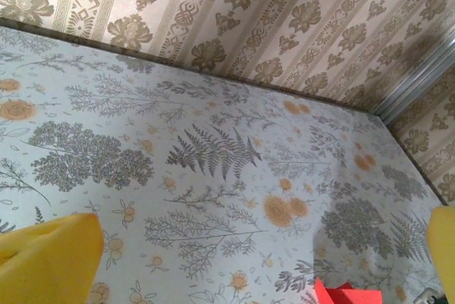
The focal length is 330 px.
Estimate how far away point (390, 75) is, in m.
0.841
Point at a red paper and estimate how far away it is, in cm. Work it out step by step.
Location: (344, 296)
Edge pixels: (316, 293), (380, 293)
Span in pixels = 380 - 316 = 64 px
Physical span: about 7.1 cm
Depth = focal length * physical span / span in pixels = 330 * 7.1 / 64 = 36.6 cm
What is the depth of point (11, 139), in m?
0.326
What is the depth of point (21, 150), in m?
0.323
